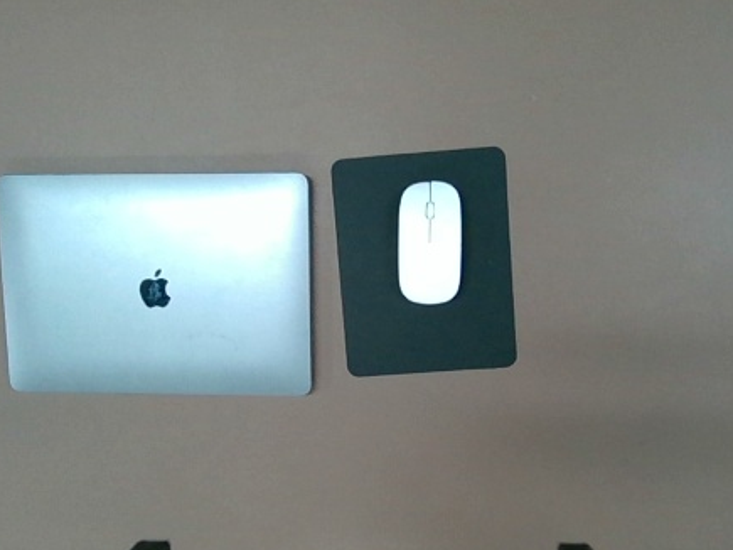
Find the true width of the mat.
Answer: Probably around 16.2 cm.
Need depth of the mat from the camera.
Answer: Depth: 63.4 cm.
What's the 3D distance the laptop near column 159, row 282 to the mat near column 427, row 339?
Answer: Somewhere around 26.5 cm.
I'd like the distance from the camera to the laptop.
Answer: The camera is 63.0 cm from the laptop.
